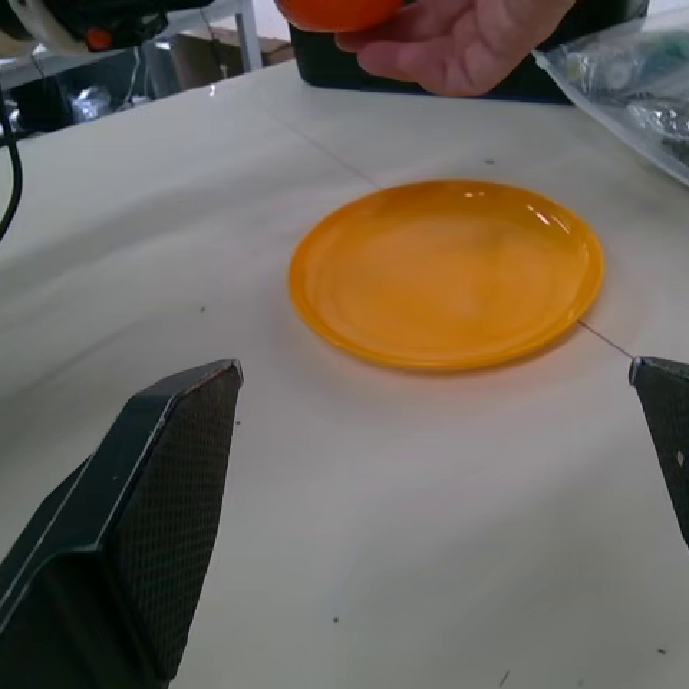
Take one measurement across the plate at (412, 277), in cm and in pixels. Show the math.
Real size ~ 19.4 cm
Endpoints: (287, 277), (603, 277)
Apparent size = 603 - 287 = 316 px
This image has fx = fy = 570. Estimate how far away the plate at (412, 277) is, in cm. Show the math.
Distance from the camera = focal length * real size / apparent size = 570 * 19.4 / 316 = 35.0 cm
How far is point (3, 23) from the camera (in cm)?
28.7
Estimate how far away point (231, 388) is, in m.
0.091
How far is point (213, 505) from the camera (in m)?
0.088
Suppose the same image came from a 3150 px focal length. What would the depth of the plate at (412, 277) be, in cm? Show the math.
Distance from the camera = focal length * real size / apparent size = 3150 * 19.4 / 316 = 193.4 cm
